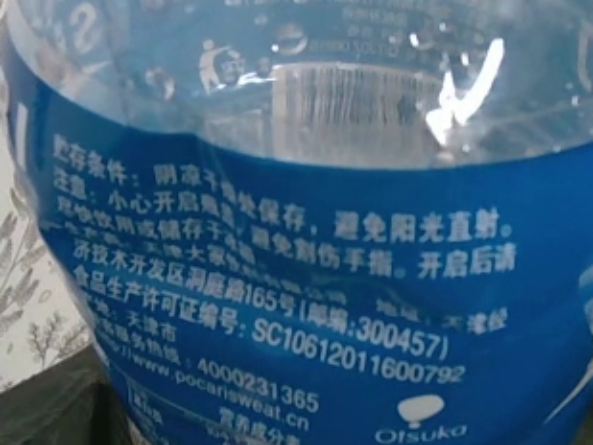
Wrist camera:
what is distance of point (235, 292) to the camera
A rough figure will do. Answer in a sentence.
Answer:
Point (235, 292) is at a depth of 7cm.
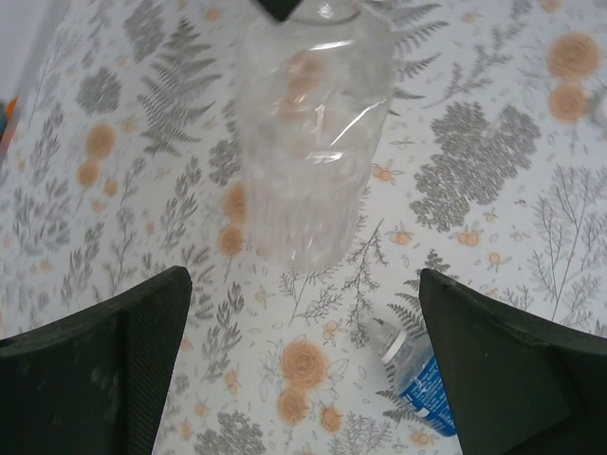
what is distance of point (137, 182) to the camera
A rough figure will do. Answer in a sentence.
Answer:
Point (137, 182) is at a depth of 42cm.
